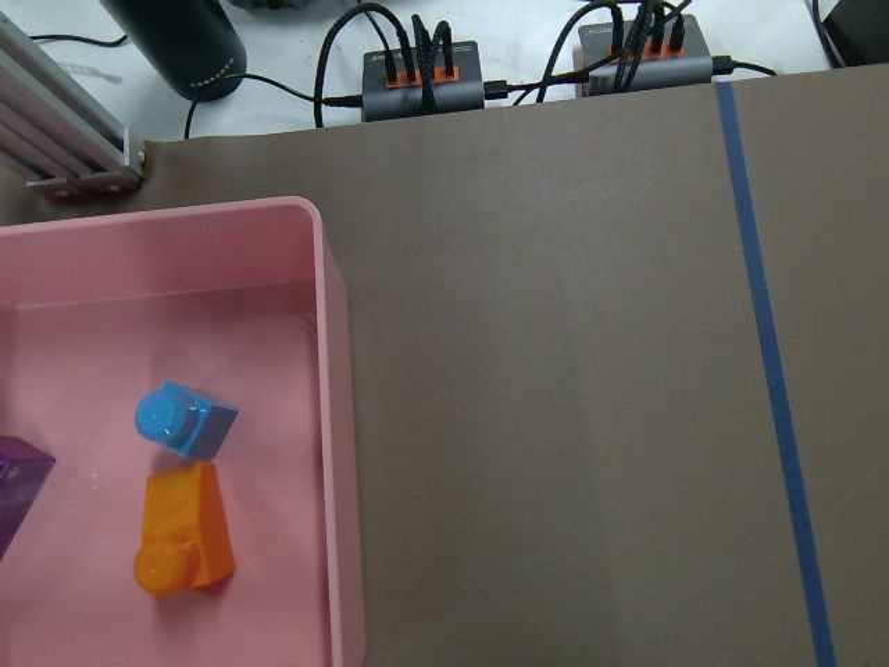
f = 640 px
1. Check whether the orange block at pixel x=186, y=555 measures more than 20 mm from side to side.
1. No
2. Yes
2
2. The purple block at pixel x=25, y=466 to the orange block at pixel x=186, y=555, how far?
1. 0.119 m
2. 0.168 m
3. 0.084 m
1
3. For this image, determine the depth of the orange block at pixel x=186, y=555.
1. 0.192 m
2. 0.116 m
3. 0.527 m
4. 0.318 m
4
